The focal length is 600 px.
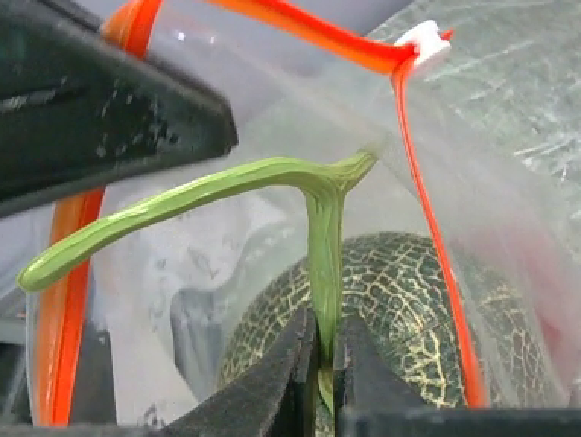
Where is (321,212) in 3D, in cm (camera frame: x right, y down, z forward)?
(0.8, -0.1, 14.0)

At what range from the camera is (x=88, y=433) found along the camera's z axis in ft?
0.116

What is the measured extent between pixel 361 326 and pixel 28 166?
3.39 inches

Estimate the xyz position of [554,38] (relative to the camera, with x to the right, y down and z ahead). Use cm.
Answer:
(19.2, -13.1, 42.3)

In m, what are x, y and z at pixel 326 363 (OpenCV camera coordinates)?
(0.006, 0.026, 0.105)

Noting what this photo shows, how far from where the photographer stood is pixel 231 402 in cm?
8.7

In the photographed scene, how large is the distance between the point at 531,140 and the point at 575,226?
0.245 feet

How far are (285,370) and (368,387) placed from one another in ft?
0.052

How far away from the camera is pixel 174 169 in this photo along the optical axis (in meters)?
0.154

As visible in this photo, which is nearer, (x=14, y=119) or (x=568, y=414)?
(x=568, y=414)

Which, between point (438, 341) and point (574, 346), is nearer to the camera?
point (438, 341)

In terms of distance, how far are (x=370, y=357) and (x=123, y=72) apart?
0.086 meters

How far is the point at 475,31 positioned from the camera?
1.552ft

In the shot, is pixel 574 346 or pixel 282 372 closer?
pixel 282 372

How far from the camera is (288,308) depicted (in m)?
0.182

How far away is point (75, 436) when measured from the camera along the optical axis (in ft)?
0.115

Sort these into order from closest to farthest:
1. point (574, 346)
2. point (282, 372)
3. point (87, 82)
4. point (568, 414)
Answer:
point (568, 414) → point (282, 372) → point (87, 82) → point (574, 346)

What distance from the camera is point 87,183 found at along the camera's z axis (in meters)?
0.151

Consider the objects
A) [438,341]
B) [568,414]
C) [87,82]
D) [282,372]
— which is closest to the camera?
[568,414]

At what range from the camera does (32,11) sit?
13.6 cm

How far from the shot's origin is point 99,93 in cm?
14.3

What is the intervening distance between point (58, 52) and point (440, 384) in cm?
12.4
